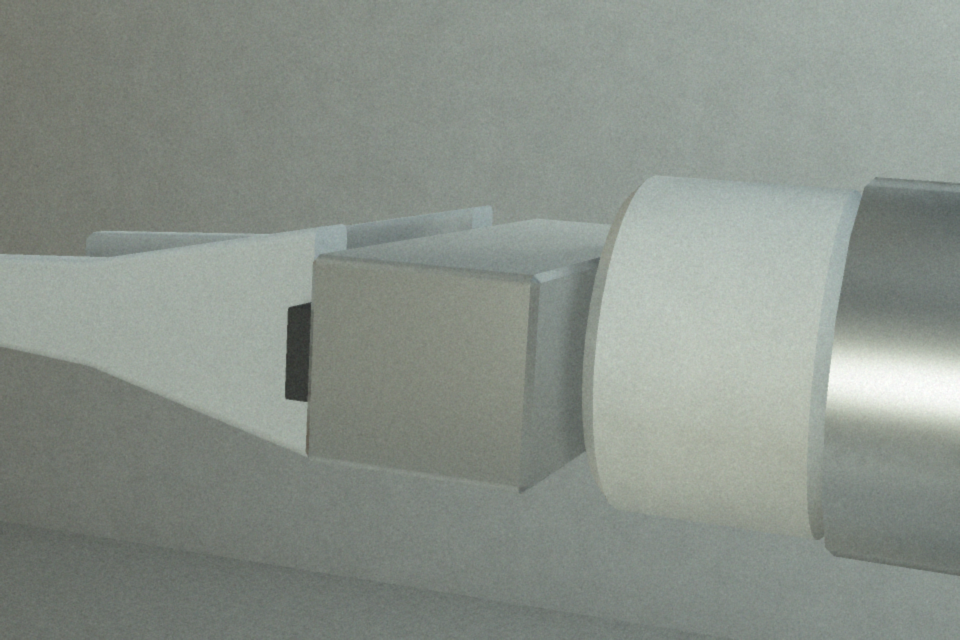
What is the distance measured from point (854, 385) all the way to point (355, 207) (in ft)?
8.066

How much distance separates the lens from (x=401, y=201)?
2645mm

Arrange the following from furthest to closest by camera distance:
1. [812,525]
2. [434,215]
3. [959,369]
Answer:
1. [434,215]
2. [812,525]
3. [959,369]

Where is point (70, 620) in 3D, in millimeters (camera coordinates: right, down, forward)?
(-715, 525, 2594)

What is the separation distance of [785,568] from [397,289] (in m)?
2.375

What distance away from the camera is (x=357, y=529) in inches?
110.13

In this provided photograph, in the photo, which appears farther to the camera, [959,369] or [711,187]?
[711,187]

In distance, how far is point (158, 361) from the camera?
286mm

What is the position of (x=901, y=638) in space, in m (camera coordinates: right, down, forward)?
(0.703, 0.531, 2.476)

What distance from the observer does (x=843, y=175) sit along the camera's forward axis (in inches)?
93.39

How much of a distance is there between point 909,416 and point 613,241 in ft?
0.200

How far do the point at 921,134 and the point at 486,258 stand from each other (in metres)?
2.188

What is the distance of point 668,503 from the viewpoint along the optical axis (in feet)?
0.901

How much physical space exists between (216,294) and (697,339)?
0.295ft

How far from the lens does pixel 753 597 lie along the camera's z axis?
2.552m

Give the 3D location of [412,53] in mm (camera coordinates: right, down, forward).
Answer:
(-118, -464, 2587)

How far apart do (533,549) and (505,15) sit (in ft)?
3.102

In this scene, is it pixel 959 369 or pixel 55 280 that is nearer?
pixel 959 369

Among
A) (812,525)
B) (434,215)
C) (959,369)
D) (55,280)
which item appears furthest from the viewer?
(434,215)

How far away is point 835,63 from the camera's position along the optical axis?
7.694 ft

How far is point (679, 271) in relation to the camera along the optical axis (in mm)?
261

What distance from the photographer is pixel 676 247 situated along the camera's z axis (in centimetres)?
26.4

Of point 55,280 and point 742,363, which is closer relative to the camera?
point 742,363
